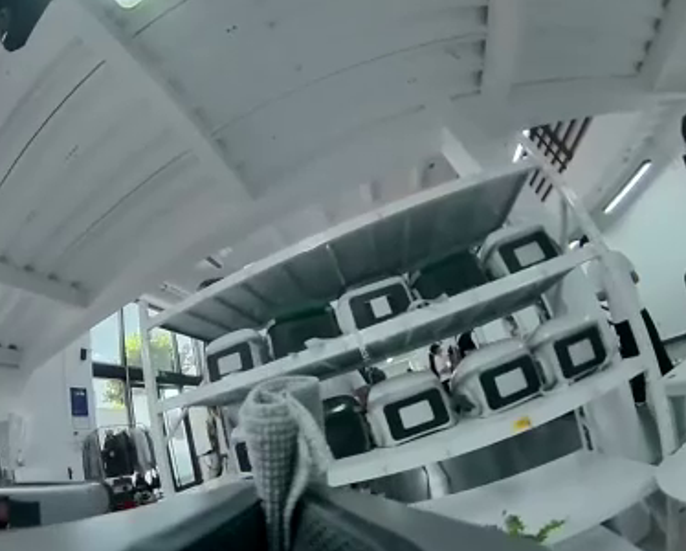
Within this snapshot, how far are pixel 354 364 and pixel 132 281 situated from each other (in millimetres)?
1942

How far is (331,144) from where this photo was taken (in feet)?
6.761

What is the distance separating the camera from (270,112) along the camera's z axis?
5.442 ft

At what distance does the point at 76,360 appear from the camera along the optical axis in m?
2.805

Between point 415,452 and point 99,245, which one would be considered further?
point 99,245

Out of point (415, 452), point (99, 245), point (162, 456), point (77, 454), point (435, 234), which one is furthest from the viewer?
point (77, 454)

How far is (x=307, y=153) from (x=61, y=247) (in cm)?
207.9

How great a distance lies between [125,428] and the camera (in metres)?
3.033

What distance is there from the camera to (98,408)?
2.887m

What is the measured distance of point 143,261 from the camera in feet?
6.462

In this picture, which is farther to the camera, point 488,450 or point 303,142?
point 488,450

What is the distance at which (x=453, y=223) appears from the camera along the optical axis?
1.360 metres

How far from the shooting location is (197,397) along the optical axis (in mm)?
930

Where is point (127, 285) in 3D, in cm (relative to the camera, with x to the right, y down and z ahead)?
(-180.9, -0.1, 191.7)

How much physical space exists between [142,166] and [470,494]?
2652 millimetres

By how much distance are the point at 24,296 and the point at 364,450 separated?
3.331 metres

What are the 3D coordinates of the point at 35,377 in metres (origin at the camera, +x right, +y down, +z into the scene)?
(-3.983, 1.101, 2.048)

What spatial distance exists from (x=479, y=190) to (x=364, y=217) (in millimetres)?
505

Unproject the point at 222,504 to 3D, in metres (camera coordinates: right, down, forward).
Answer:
(-0.035, 0.070, 0.060)

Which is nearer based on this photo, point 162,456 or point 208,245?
point 162,456

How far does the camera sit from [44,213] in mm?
1277

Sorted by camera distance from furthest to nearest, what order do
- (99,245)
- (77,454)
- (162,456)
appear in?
1. (77,454)
2. (99,245)
3. (162,456)

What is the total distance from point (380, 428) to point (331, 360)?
0.363 m
